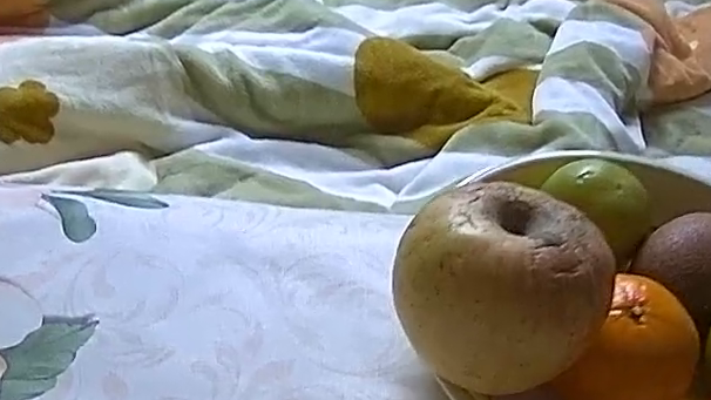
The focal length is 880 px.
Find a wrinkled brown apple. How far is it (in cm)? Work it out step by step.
Position in the image: (499, 270)
Edges: (400, 243), (594, 333)
Apparent size = √((594 - 400)² + (333 - 243)²) = 214 px
True size ≈ 6.5 cm
Distance = focal length × true size / apparent size = 880 × 6.5 / 214 = 26.7 cm
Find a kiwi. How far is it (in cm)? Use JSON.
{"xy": [701, 255], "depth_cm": 33.5}
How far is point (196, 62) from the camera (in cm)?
75.6
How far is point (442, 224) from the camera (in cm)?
26.4
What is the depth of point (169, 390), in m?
0.320
